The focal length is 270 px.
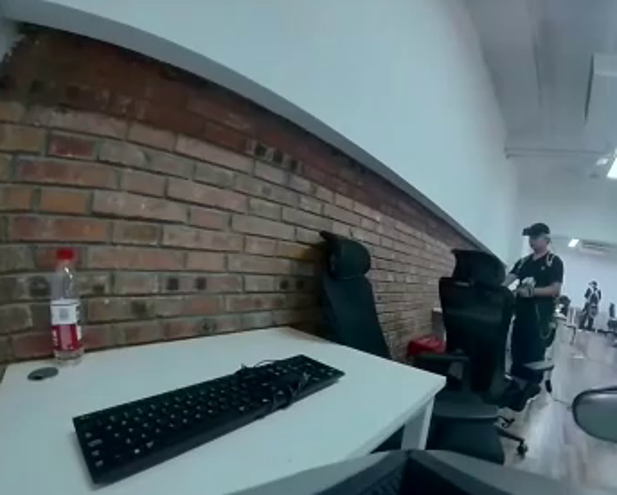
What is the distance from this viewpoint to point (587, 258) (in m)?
3.13

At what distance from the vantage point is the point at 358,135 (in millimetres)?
986

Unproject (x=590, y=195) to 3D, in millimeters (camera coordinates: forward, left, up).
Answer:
(2703, -3926, 1097)

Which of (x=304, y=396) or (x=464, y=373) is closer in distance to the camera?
(x=304, y=396)

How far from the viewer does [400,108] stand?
1150mm

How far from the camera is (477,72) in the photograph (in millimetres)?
1879

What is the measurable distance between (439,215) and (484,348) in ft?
3.25

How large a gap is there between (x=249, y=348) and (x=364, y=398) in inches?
14.67

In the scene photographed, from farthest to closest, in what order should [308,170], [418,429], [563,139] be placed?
[563,139] → [308,170] → [418,429]

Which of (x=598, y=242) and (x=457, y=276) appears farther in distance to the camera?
(x=598, y=242)

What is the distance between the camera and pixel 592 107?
63.69 inches

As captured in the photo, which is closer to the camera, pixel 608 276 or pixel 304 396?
pixel 304 396

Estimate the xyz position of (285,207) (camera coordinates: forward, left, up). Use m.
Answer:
(0.979, 0.080, 0.134)

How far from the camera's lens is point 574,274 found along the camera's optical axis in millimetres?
3287

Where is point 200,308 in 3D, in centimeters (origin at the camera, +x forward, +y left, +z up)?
(78.0, 30.8, -15.9)

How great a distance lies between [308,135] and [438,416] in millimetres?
1012

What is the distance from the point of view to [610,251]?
282.4cm

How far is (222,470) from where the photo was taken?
25.0cm

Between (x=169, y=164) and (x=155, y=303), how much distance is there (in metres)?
0.34

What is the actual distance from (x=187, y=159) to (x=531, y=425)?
2506mm

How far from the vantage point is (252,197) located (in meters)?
0.89

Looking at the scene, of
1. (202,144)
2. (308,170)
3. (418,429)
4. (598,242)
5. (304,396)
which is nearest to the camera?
(304,396)

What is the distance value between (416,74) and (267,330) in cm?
132.7
